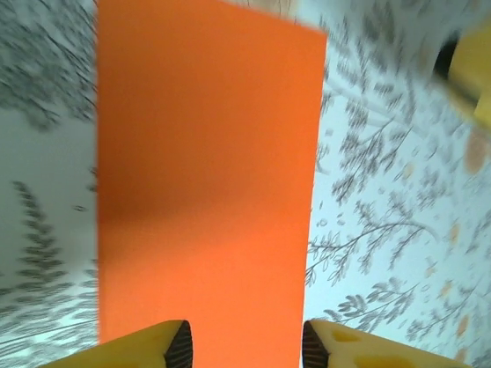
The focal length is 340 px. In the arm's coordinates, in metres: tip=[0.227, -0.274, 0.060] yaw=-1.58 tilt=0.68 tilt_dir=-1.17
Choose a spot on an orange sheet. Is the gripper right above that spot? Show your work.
Orange sheet: at (211, 84)
Where the gripper would land: (172, 280)
Offset right in the picture ~ 0.019 m
Offset up in the picture ~ 0.073 m
Picture right, in the arm's axes = (cos(yaw), sin(yaw)) = (cos(-1.58), sin(-1.58)) = (-0.009, -1.000)
Picture up, in the arm's axes = (-sin(yaw), cos(yaw)) = (1.000, -0.009)
Move = offset right * picture right + offset up * picture up = 0.019 * (-0.009, -1.000) + 0.073 * (1.000, -0.009) = (0.073, -0.020) m
Goal = tip + move = (0.227, -0.274) + (0.073, -0.020) = (0.300, -0.294) m
Length of the move = sqrt(0.073**2 + (-0.020)**2) = 0.076 m
Lined up (within 0.02 m)? 0.076 >= 0.02, so no
